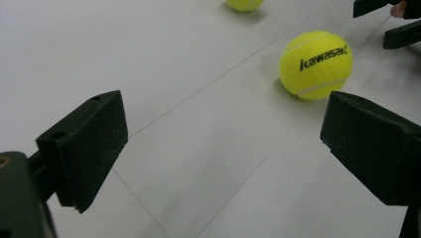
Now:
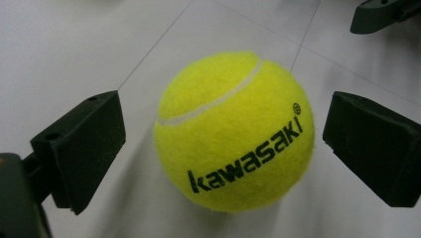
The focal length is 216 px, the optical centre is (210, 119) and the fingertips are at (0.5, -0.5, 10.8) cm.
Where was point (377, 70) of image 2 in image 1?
[404, 80]
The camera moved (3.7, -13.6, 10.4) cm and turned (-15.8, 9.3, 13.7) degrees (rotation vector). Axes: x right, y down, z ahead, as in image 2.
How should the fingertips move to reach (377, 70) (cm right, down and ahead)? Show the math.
In image 1: (404, 80)
Lens distortion: small
Corrected for the turn = (404, 80) rotated by (15.8, -9.3, -13.7) degrees = (345, -19)
Shift in y = -19 - 70 = -89 px
Pixels from centre = -19 - 119 = -138 px
Depth = (focal length · move down - pixels from centre · move ahead) / shift = (216 · (-13.6) - (-138) · 10.4) / (-89) = (-2937.6 - (-1435.2)) / (-89) = -1502.4 / (-89) = 16.9 cm
Right of the camera = (x - centre x) · depth / focal length = (377 - 210) · 16.9 / 216 = 13.1 cm
Down from the camera = (y - centre y) · depth / focal length = (70 - 119) · 16.9 / 216 = -3.8 cm
Offset = (right, down, depth) - fingertips = (13.1, -3.8, 16.9) - (0.5, -0.5, 10.8) = (12.6, -3.3, 6.1) cm
Between the fingers? no
